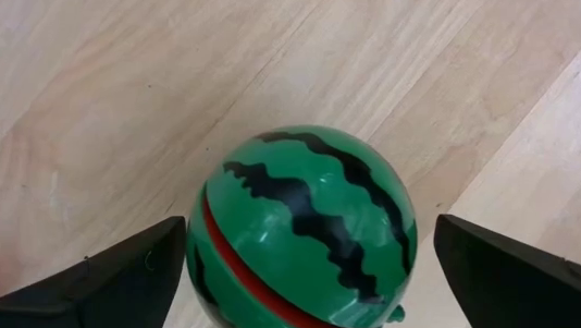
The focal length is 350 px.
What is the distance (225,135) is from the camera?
0.389ft

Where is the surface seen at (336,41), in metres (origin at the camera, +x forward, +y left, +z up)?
(0.124, -0.016, 0.043)

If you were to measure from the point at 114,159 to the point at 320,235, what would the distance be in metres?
0.073

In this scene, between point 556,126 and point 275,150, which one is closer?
point 275,150

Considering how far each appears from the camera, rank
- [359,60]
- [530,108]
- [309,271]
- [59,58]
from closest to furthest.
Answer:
[309,271]
[59,58]
[359,60]
[530,108]

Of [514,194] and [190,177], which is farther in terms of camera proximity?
[514,194]

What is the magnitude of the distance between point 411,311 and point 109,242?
4.74 inches

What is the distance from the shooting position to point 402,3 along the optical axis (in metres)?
0.129

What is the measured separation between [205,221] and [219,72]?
0.053 metres

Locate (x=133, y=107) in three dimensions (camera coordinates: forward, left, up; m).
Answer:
(0.110, 0.050, 0.018)

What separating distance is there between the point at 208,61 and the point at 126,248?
65mm

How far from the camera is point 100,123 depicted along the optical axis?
0.354 feet

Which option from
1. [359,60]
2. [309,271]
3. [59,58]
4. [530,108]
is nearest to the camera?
[309,271]

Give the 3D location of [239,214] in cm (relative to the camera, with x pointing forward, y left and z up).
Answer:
(8.1, 1.2, -1.2)

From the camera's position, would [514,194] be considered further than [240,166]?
Yes

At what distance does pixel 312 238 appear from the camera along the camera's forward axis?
7.8 centimetres

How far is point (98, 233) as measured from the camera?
112 mm

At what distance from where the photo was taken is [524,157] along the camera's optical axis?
0.496ft

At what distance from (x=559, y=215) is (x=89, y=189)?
19.1 centimetres

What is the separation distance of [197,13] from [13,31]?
5.3 cm

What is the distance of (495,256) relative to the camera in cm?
8.1

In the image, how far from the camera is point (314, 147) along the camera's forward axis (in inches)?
3.43

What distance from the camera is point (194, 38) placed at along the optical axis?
112mm
